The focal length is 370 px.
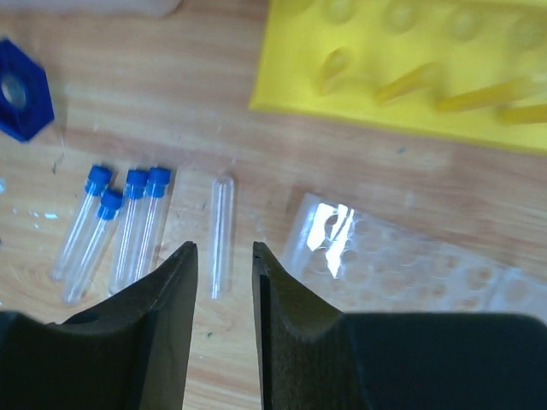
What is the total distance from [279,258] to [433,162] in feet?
0.346

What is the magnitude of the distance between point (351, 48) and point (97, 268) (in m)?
0.206

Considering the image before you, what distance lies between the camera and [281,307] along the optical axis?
81 mm

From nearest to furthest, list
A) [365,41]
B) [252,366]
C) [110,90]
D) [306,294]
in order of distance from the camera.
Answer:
[306,294]
[365,41]
[110,90]
[252,366]

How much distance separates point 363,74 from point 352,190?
6.5 centimetres

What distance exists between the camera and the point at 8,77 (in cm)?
19.0

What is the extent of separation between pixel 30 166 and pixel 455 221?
26.8 centimetres

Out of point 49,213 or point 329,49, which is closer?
point 329,49

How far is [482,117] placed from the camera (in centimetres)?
20.2

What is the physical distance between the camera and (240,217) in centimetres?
22.7

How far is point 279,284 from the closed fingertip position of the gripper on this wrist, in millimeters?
55

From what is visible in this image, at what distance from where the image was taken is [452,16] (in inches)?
7.61

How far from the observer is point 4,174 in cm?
22.8

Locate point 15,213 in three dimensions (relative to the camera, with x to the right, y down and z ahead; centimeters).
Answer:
(-17.4, 0.6, 23.2)

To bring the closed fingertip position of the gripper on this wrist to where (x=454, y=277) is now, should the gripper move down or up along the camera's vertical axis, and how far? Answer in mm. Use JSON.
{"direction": "down", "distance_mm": 24}

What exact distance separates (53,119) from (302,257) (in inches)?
7.07

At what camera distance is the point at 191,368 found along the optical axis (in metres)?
0.245

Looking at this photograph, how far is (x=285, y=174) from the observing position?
8.75 inches

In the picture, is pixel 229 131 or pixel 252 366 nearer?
pixel 229 131

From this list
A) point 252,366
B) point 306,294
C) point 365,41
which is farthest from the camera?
point 252,366

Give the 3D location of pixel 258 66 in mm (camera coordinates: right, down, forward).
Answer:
(-9, -81, 213)

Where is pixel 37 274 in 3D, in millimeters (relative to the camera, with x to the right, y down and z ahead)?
(-163, 48, 238)

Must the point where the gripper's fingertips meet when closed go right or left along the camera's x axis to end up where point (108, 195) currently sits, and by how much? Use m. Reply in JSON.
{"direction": "left", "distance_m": 0.082}

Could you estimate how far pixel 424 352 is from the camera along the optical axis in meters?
0.033

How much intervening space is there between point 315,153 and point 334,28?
0.067m

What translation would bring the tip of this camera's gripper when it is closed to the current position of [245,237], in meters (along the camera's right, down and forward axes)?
(0.002, 0.002, 0.081)

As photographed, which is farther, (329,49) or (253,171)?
(253,171)
